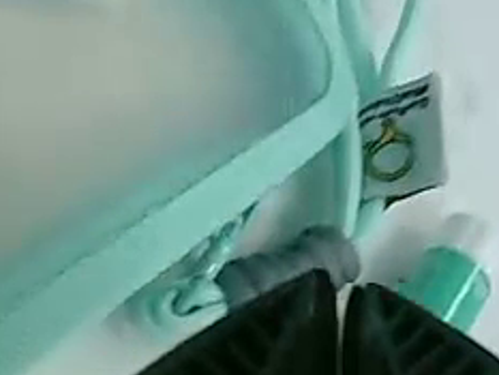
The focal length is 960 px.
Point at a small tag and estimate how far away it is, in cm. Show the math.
Location: (399, 125)
Opposite edges: (363, 140), (442, 135)
Apparent span = √((442 − 363)² + (140 − 135)²) = 79 px
Actual span ≈ 2.0 cm
Distance = focal length × actual span / apparent span = 960 × 2.0 / 79 = 24.3 cm
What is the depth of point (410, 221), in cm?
25.1
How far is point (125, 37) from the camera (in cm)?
22.1
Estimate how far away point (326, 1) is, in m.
0.257
